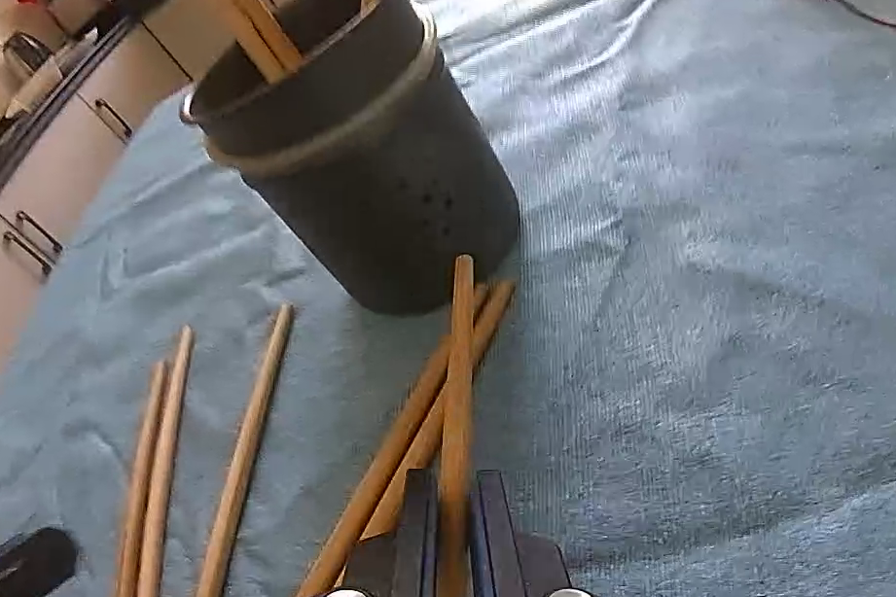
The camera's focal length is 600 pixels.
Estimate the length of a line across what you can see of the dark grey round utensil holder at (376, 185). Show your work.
Real span ≈ 6.9 cm
Edges: (285, 224), (458, 85)
Apparent span = √((458 − 285)² + (224 − 85)²) = 222 px
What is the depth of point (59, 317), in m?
0.382
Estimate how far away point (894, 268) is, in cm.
13.6
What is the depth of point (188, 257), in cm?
32.3
